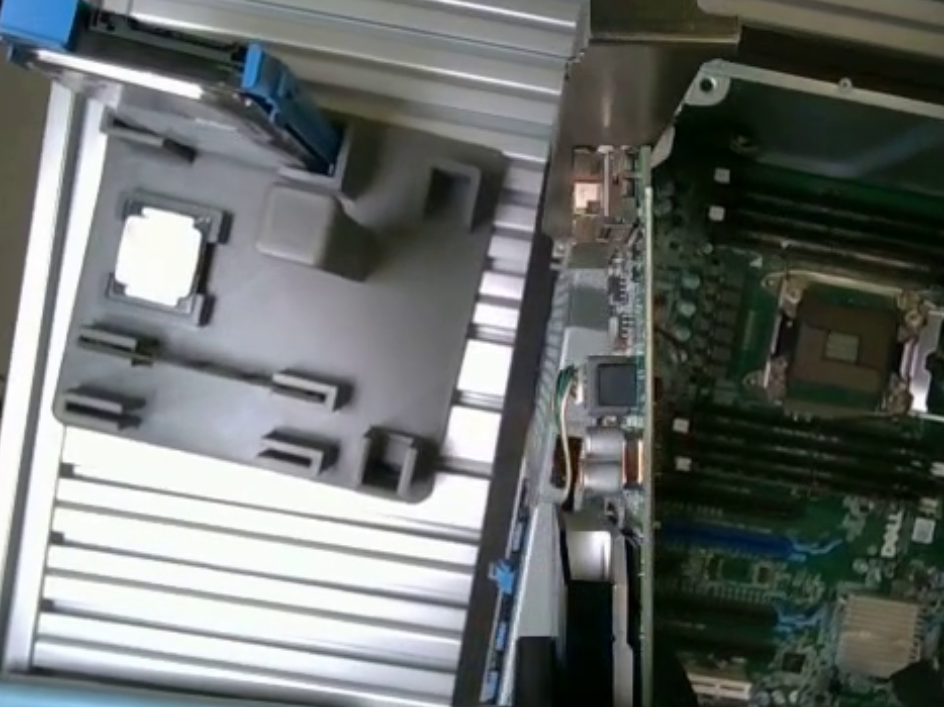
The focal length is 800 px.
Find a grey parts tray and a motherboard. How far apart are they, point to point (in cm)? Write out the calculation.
Grey parts tray: pixel (273, 318), depth: about 44.8 cm
Motherboard: pixel (870, 352), depth: about 44.2 cm
Offset across the image: about 33.4 cm
Depth offset = 44.8 - 44.2 = 0.6 cm
Total distance = sqrt(offset across the image^2 + depth offset^2) = sqrt(33.4^2 + 0.6^2) = 33.4 cm
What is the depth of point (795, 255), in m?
0.440
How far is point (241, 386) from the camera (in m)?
0.447
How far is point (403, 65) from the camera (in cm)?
45.3
